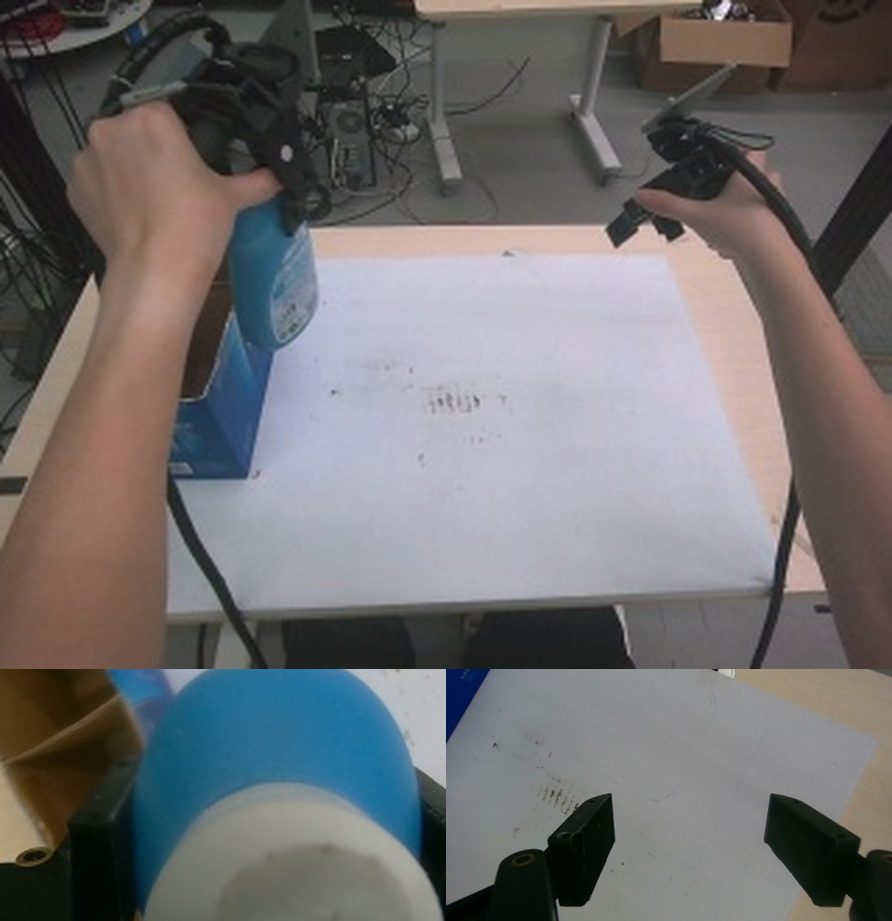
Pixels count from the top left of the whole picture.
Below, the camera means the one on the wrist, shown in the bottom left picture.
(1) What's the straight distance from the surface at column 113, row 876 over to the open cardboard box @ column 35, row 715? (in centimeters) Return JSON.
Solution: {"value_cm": 29.0}
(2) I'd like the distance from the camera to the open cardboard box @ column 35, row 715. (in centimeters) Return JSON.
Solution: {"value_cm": 32.1}
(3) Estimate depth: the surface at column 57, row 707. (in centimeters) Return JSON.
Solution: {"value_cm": 35.9}
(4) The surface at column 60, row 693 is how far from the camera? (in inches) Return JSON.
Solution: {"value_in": 14.9}
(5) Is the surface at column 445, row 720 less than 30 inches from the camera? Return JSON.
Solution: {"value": true}
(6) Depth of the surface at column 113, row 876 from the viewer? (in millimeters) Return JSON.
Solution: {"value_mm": 78}
